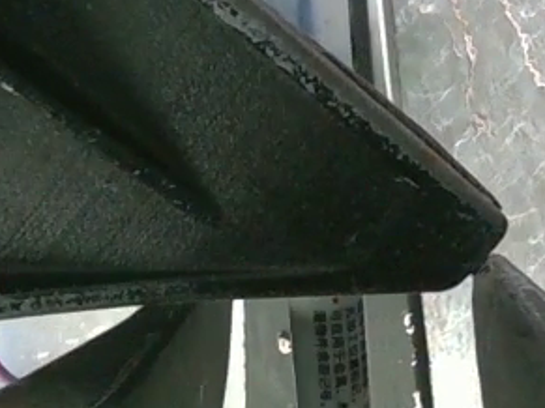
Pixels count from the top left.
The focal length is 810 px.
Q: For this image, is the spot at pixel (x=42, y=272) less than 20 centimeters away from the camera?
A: Yep.
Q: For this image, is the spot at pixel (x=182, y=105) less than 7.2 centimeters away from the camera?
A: Nope.
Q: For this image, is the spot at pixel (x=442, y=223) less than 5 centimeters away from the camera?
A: Nope.
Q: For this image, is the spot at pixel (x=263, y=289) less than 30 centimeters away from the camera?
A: Yep.
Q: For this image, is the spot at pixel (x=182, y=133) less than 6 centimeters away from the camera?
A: Nope.
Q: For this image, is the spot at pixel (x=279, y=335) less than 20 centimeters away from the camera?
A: Nope.
